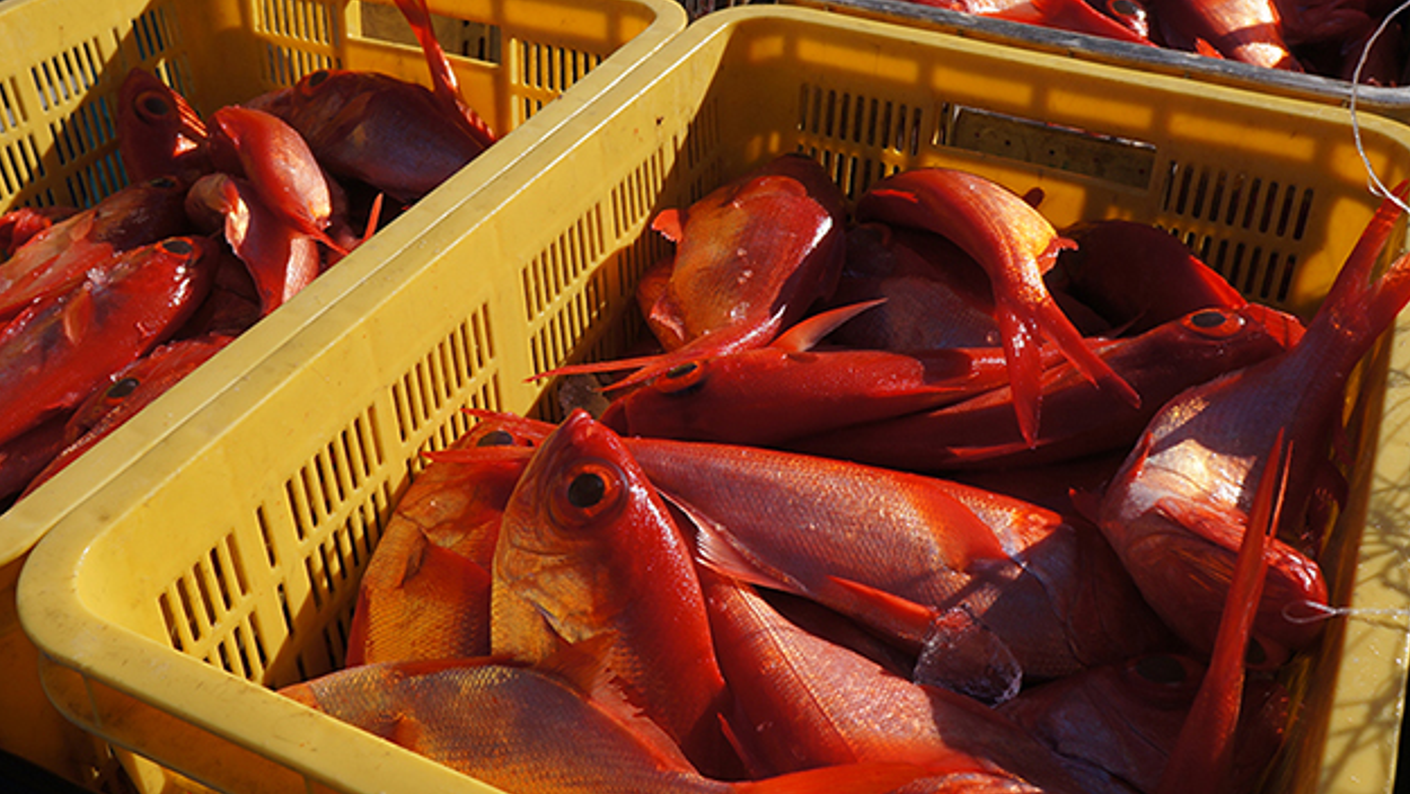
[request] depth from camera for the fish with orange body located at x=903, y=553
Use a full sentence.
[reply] From the lens, the fish with orange body located at x=903, y=553 is about 76.4 cm away.
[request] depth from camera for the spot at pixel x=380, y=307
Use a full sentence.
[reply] From the lens, the spot at pixel x=380, y=307 is about 76.0 cm away.
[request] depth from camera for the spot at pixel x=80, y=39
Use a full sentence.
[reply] From the lens, the spot at pixel x=80, y=39 is about 108.3 cm away.
